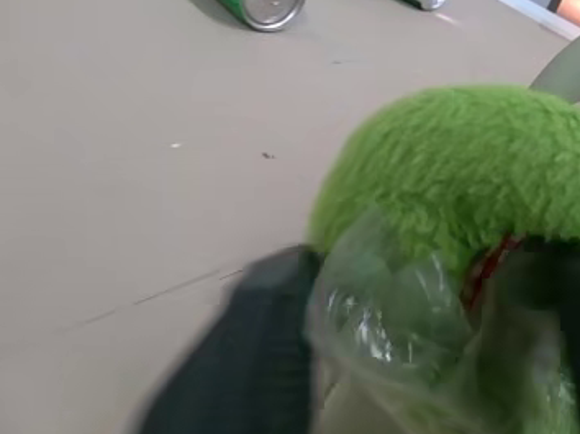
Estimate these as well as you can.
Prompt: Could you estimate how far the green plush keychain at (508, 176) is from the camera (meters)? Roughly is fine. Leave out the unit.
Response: 0.09

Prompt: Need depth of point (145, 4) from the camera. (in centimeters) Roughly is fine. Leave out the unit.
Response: 47

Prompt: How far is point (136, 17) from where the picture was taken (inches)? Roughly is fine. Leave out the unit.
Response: 17

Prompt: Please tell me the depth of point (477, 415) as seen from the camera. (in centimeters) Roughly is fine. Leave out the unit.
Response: 10

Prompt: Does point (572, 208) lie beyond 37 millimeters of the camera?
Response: yep

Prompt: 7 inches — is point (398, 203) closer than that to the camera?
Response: yep

